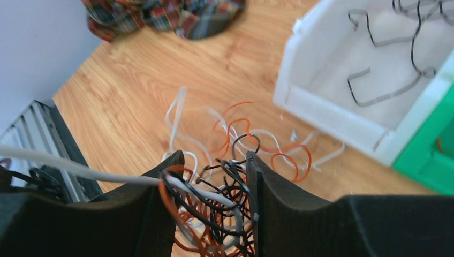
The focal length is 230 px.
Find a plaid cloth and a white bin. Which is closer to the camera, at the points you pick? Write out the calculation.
Plaid cloth: at (197, 19), depth: about 37.5 cm
White bin: at (330, 52), depth: about 26.5 cm
Comparison: 26.5 < 37.5
Answer: white bin
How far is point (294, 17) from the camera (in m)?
0.321
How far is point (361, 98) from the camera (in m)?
0.239
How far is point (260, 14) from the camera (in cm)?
34.8
